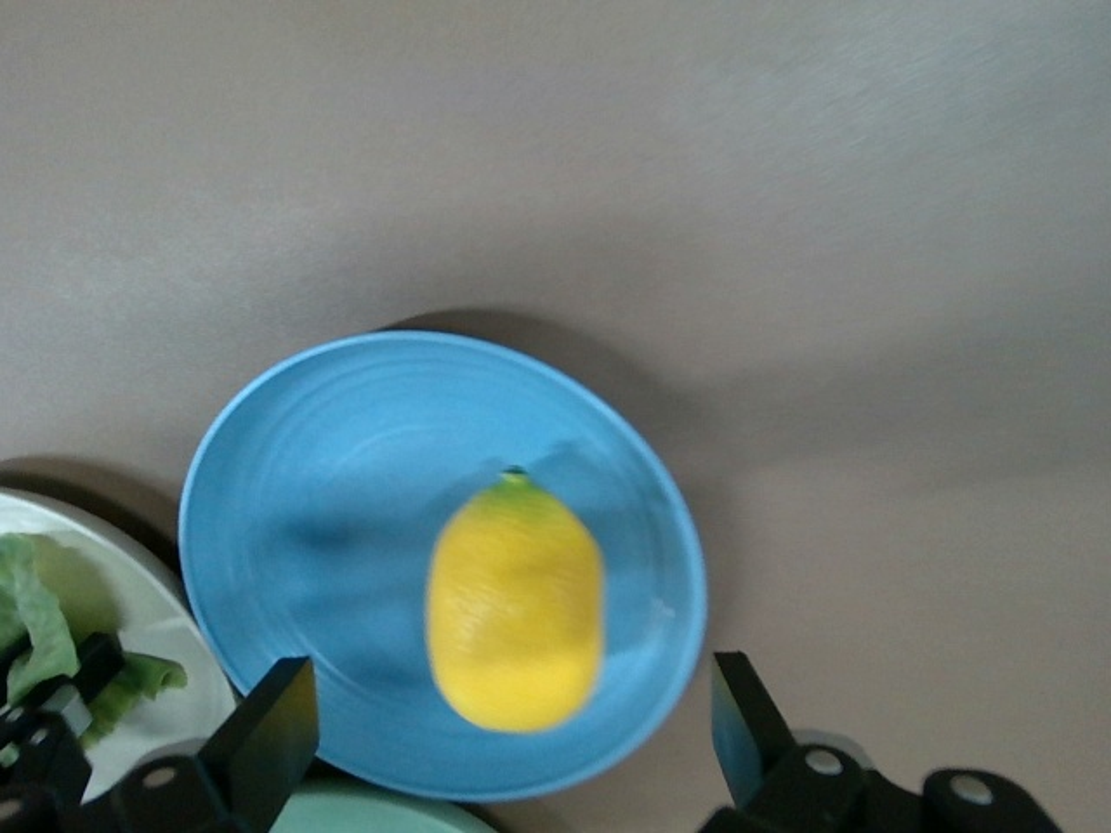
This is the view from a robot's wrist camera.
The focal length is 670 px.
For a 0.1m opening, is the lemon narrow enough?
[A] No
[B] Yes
[B] Yes
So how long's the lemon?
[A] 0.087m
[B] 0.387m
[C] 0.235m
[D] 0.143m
[A] 0.087m
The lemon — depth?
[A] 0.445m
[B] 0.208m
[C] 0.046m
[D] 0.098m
[B] 0.208m
